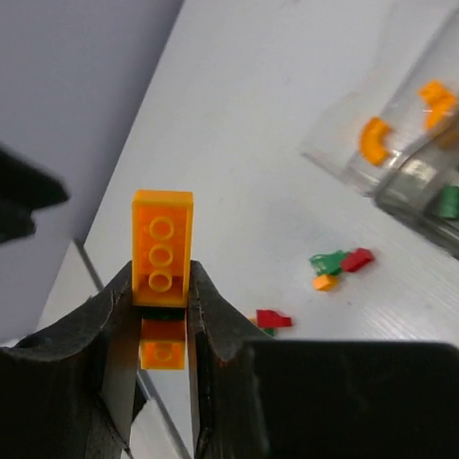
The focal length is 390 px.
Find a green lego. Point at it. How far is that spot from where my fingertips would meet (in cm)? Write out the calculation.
Where the fingertips would meet: at (164, 270), depth ≈ 14.9 cm
Green lego: at (453, 196), depth ≈ 28.6 cm
Forward = object depth − fingertip depth = 28.6 − 14.9 = 13.7 cm
Right of the fingertips ≈ 20.9 cm
Down from the fingertips ≈ -3.7 cm
Straight-line distance = √(forward² + right² + down²) = √(13.7² + 20.9² + (-3.7)²) = 25.3 cm
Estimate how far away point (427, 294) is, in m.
0.298
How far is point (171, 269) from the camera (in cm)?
11.5
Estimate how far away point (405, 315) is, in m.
0.308
